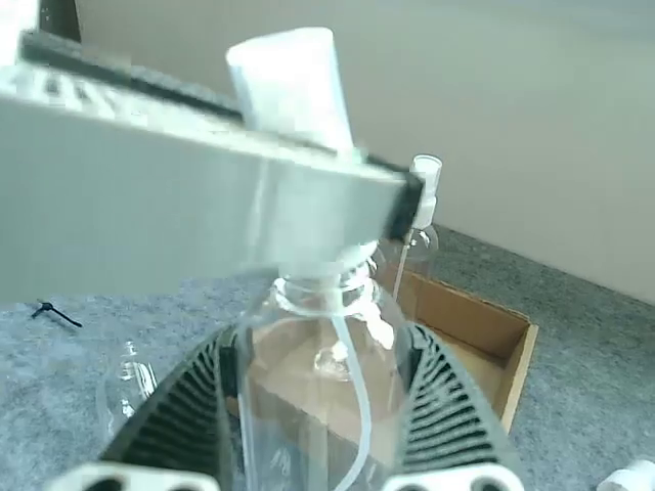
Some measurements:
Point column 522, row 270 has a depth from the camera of 449mm.
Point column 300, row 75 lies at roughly 76mm from the camera.
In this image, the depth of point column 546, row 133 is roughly 417mm.
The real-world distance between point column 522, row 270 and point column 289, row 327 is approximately 393mm.
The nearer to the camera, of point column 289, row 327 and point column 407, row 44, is point column 289, row 327.
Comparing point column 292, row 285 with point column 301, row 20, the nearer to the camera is point column 292, row 285.
